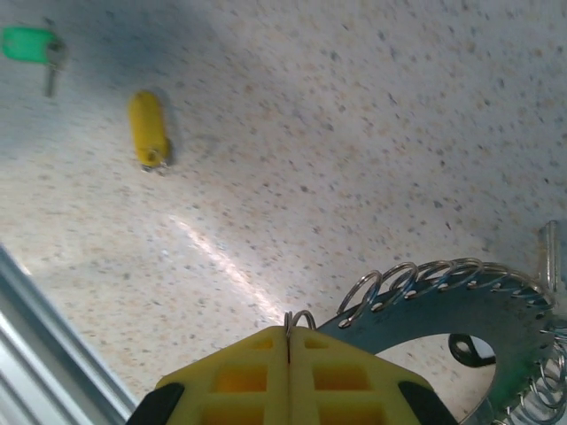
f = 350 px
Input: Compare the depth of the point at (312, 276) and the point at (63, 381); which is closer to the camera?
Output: point at (312, 276)
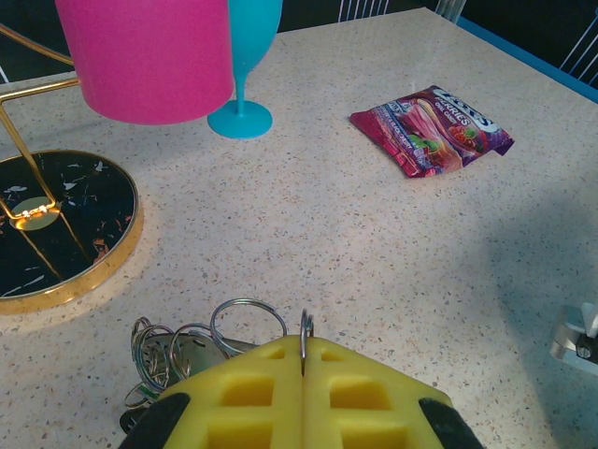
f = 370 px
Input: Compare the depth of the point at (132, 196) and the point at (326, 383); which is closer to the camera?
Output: point at (326, 383)
